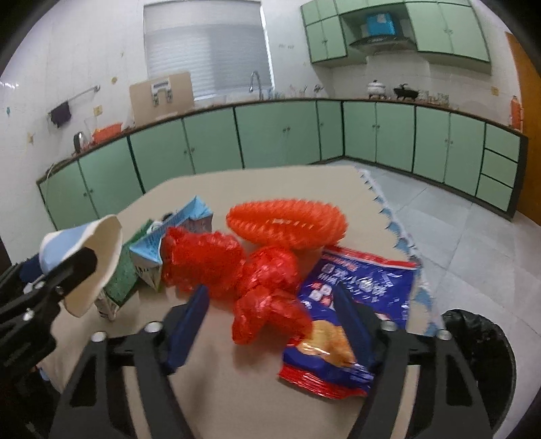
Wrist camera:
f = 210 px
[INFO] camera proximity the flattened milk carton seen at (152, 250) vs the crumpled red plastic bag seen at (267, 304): crumpled red plastic bag
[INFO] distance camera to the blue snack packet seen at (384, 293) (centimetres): 14
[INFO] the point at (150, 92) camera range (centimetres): 121
